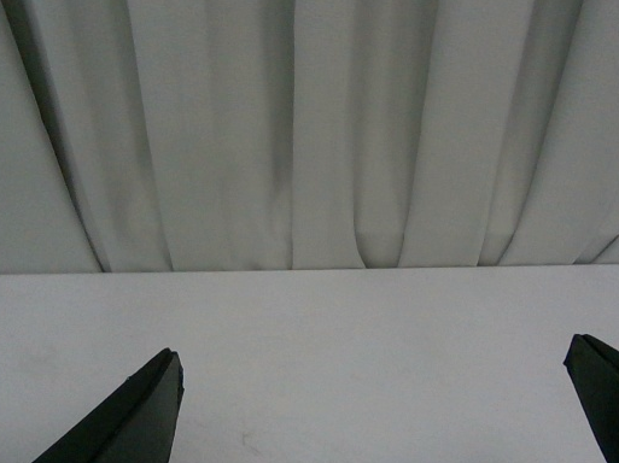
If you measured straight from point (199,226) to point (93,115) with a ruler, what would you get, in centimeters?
15.5 centimeters.
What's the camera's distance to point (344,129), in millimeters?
468 millimeters.
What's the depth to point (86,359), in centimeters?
46.9 centimeters.
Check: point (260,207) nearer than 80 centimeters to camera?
Yes.
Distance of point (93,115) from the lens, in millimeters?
473 millimeters.
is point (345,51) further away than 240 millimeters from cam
Yes.
